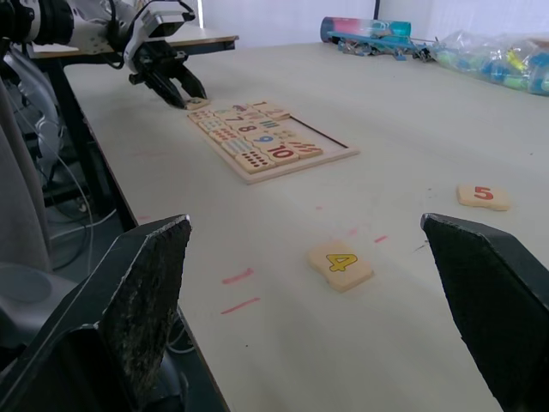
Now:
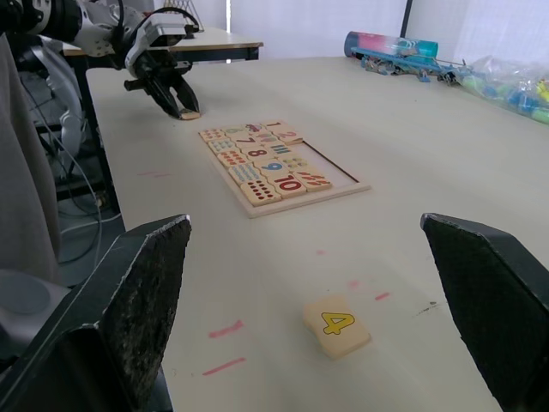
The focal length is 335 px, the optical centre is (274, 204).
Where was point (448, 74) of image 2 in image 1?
[422, 50]
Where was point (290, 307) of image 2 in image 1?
[296, 253]
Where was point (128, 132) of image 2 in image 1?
[116, 119]
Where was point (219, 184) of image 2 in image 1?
[213, 158]
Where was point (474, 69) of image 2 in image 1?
[447, 44]
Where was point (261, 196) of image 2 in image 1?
[256, 165]
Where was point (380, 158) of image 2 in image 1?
[365, 126]
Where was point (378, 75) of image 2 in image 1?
[356, 56]
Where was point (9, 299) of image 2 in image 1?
[10, 289]
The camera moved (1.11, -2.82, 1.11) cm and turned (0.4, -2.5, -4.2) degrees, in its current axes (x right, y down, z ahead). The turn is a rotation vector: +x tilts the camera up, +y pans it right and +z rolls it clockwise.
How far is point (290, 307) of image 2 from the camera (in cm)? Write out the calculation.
In image 1: (296, 253)
Lens distortion: small
With the camera's turn undone = (296, 253) rotated by (-0.4, 2.5, 4.2) degrees = (307, 258)
Disparity in y = 258 - 307 = -49 px
Pixels from centre = 258 - 204 = 54 px
Depth = (focal length * move down - pixels from centre * move ahead) / disparity = (335 * (-2.82) - 54 * 1.11) / (-49) = (-944.7 - 59.94) / (-49) = -1004.64 / (-49) = 20.5 cm
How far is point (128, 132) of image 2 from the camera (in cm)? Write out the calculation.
In image 1: (116, 119)
Lens distortion: small
With the camera's turn undone = (116, 119) rotated by (-0.4, 2.5, 4.2) degrees = (140, 112)
Disparity in y = 112 - 132 = -20 px
Pixels from centre = 112 - 204 = -92 px
Depth = (focal length * move down - pixels from centre * move ahead) / disparity = (335 * (-2.82) - (-92) * 1.11) / (-20) = (-944.7 - (-102.12)) / (-20) = -842.58 / (-20) = 42.1 cm
